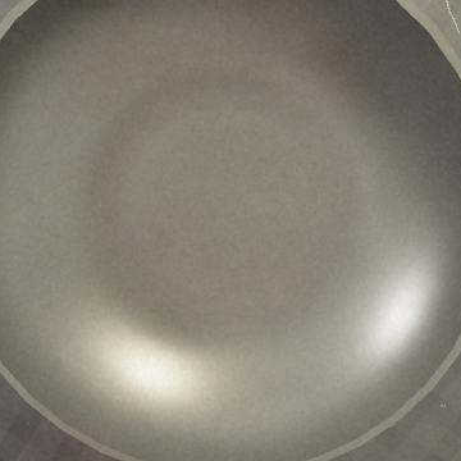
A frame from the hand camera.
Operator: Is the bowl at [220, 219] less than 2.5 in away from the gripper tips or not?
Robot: no
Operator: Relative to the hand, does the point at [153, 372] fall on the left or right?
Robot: left
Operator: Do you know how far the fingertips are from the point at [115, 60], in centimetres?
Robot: roughly 15.4 cm
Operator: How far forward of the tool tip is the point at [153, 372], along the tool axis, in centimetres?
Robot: roughly 12.8 cm
